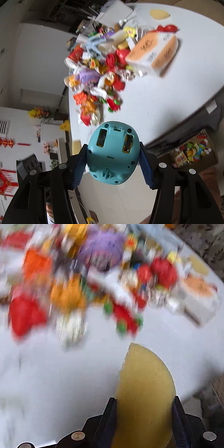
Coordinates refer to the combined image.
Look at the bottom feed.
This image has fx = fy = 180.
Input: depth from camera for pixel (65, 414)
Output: 201 millimeters
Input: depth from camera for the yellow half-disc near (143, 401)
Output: 101 millimeters
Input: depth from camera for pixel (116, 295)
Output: 273 millimeters
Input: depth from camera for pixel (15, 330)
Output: 227 millimeters
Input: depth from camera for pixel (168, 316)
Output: 331 millimeters
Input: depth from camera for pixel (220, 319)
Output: 375 millimeters
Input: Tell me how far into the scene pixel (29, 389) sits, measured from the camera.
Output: 208 millimeters
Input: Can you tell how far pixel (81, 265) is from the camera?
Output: 284 millimeters
